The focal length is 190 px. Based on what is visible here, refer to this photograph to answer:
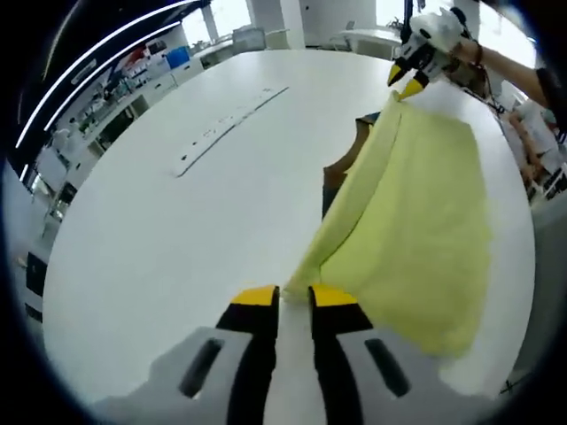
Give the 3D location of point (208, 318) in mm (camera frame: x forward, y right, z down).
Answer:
(138, -76, 99)

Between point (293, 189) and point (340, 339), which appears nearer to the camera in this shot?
point (340, 339)

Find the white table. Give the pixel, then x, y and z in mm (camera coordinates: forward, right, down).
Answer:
(177, 230), at (192, -135, 25)

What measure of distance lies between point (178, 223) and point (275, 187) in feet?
0.416

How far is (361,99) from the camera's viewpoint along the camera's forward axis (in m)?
0.293

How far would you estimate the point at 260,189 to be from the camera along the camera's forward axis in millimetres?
205

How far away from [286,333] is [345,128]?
0.259 m

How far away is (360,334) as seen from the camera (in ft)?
0.204

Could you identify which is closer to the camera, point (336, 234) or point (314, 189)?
point (336, 234)

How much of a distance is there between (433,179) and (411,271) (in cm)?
12.0

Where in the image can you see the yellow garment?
[416,220]

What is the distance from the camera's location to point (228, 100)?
35.8 cm

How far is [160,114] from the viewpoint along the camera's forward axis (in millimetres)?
432

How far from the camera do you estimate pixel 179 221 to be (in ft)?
0.650

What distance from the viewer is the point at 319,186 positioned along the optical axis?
0.197 metres

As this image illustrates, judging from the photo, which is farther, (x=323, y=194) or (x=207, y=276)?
(x=323, y=194)

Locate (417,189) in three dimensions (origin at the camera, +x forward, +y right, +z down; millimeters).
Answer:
(171, 137, -21)

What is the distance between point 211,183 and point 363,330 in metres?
0.223

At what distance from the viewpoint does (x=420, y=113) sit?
0.244m
